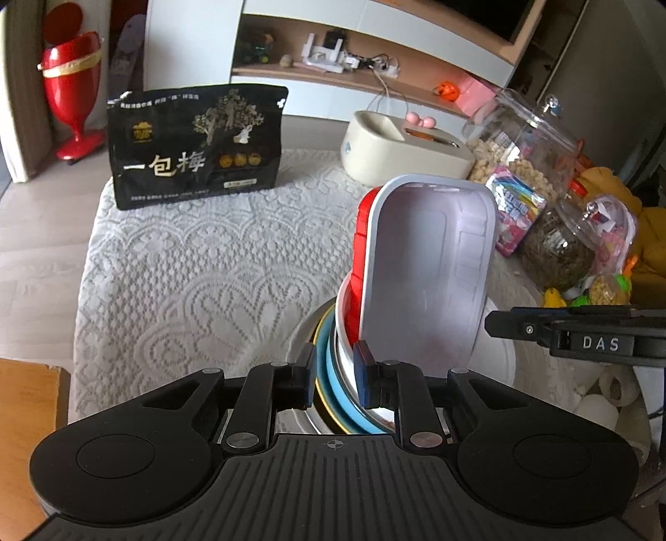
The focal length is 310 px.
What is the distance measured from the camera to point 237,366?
279 mm

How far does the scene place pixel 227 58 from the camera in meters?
1.173

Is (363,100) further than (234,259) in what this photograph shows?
Yes

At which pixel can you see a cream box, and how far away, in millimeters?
(400, 150), 470 millimeters

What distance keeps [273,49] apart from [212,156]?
152.9cm

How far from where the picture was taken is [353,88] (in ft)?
4.933

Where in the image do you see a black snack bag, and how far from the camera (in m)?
[196,146], 0.344 m

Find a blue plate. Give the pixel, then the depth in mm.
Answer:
(339, 398), 202 mm

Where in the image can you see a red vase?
[71,83]

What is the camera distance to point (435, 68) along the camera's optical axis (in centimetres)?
175.9

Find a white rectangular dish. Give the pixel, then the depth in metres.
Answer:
(425, 271), 0.214 metres

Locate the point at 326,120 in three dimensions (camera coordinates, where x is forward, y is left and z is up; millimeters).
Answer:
(1658, 48, 900)

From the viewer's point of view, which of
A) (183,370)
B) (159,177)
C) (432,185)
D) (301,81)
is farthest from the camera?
(301,81)

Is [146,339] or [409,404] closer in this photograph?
[409,404]

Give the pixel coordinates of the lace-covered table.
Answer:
(200,275)

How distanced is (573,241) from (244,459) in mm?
579

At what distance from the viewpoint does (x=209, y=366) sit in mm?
270

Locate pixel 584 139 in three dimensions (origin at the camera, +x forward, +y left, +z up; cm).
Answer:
(239.3, -280.3, 151.9)

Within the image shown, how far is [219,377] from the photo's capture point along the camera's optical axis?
88mm

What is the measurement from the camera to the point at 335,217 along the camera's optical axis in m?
0.455

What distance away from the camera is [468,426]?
0.070 meters

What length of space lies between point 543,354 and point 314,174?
47.6 centimetres

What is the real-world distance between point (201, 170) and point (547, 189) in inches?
23.77
